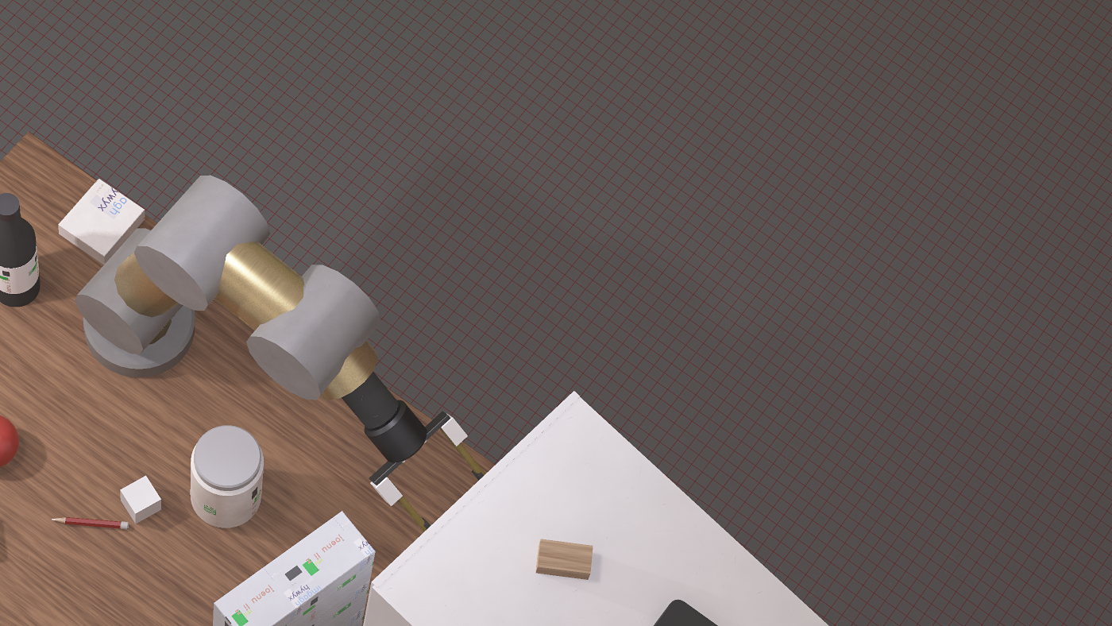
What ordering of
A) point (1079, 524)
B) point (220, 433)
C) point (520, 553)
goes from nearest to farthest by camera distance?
point (520, 553), point (220, 433), point (1079, 524)

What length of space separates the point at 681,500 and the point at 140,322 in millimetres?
775

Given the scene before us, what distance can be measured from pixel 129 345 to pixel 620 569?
0.799 metres

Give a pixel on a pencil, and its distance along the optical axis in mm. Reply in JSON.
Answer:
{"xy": [93, 523], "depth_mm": 3541}

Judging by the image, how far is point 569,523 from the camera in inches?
121.32

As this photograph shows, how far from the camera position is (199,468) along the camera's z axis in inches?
135.82

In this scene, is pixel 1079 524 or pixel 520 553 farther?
pixel 1079 524

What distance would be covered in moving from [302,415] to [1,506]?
38.6cm

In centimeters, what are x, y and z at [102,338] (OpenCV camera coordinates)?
(-56.4, 3.2, 361.4)

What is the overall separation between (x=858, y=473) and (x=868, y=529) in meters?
0.097

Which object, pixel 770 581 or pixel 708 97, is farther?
pixel 708 97

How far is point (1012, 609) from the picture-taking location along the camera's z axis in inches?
182.30

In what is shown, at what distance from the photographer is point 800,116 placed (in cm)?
495.6

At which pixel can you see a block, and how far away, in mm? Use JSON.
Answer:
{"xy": [564, 559], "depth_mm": 3042}

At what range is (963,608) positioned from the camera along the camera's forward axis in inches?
181.95

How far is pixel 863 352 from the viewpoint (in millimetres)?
4787

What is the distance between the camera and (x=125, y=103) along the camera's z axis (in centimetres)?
481.3

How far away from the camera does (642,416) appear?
4.692 m

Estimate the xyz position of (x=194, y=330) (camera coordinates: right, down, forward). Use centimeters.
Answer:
(-45.6, 2.2, 367.1)
